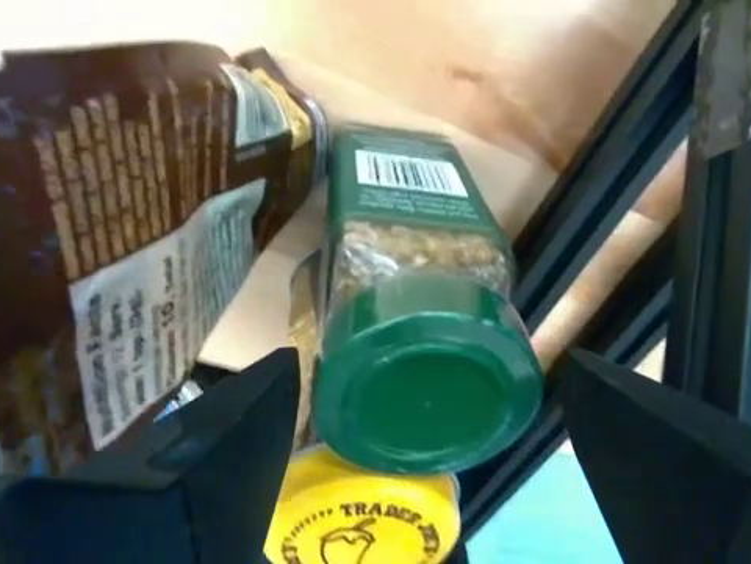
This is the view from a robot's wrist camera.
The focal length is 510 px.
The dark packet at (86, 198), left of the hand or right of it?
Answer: Pretty sure it's left.
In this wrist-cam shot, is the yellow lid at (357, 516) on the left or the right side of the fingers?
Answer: Hmm, left.
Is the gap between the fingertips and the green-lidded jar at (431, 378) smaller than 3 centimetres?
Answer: Yes
